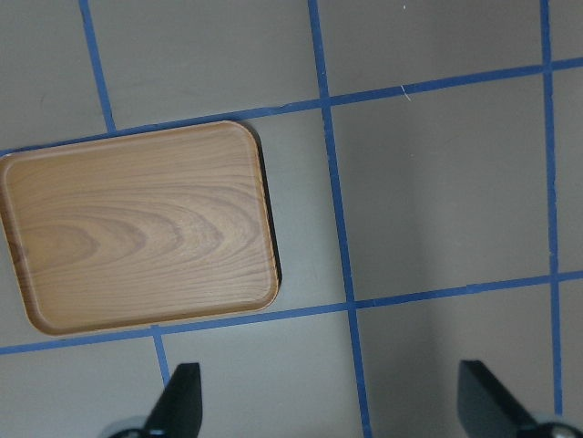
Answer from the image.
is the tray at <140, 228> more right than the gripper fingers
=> no
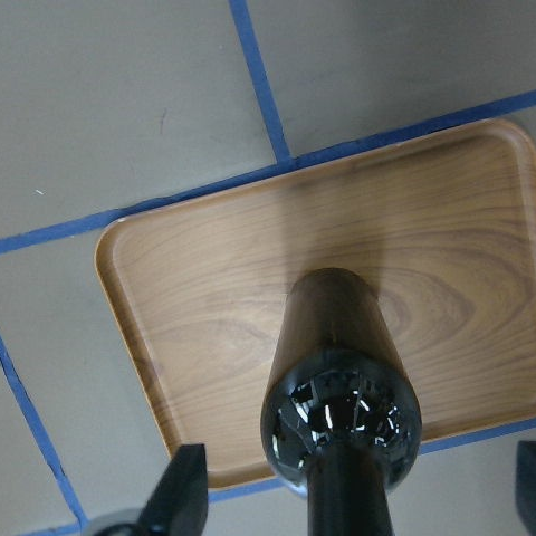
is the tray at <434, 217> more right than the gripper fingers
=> yes
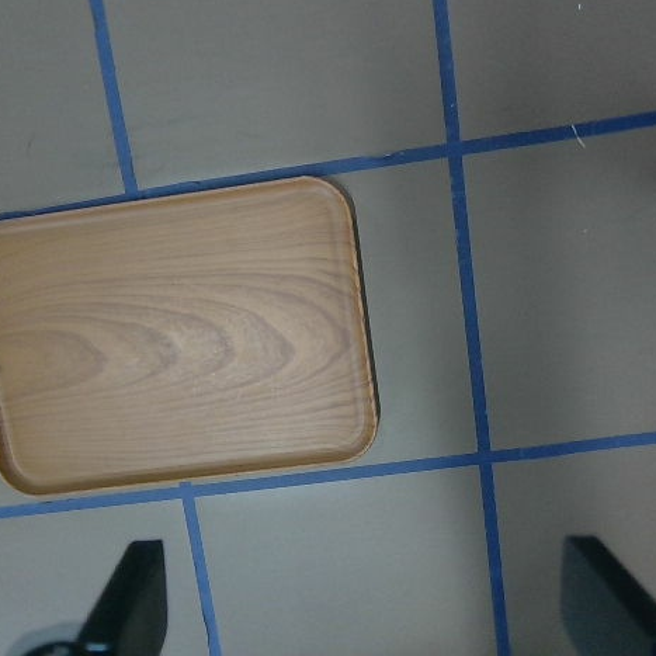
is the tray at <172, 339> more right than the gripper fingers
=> no
